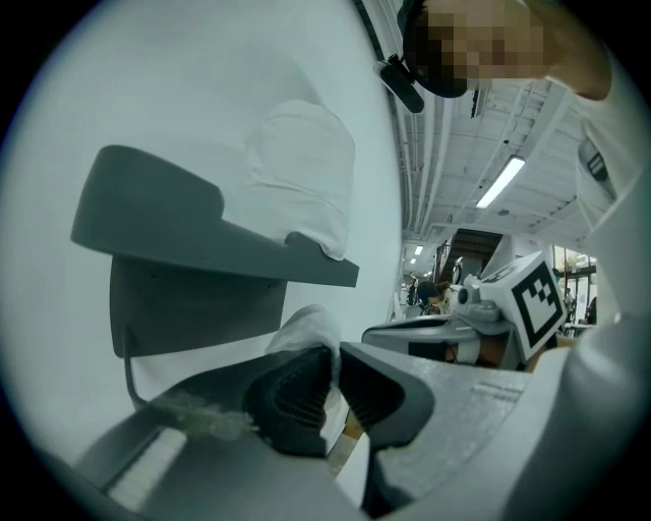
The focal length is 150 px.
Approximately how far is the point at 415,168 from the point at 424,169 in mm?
112

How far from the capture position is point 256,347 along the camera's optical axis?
0.536 ft

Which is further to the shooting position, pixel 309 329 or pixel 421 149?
pixel 421 149

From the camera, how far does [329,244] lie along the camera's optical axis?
0.285ft

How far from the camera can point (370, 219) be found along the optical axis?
1.775ft

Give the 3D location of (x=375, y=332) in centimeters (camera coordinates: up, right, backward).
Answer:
(-7.1, 4.9, -14.6)

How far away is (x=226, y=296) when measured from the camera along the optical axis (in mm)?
123

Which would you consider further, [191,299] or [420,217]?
[420,217]

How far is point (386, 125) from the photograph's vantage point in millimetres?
737

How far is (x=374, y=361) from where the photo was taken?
2.79 inches

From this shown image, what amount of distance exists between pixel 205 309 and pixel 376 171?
0.689m

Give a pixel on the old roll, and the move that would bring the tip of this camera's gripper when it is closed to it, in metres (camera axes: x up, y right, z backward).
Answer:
[306, 327], offset (0.009, -0.023, 0.009)

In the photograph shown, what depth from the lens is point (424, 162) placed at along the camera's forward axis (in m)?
1.373

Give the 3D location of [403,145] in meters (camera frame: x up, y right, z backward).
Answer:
(1.176, 0.748, -1.218)

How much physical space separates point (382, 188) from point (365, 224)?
0.349 meters

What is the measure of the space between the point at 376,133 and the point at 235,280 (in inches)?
29.94

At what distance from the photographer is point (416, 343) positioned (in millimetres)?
120

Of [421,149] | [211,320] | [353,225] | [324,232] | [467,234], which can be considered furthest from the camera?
[467,234]
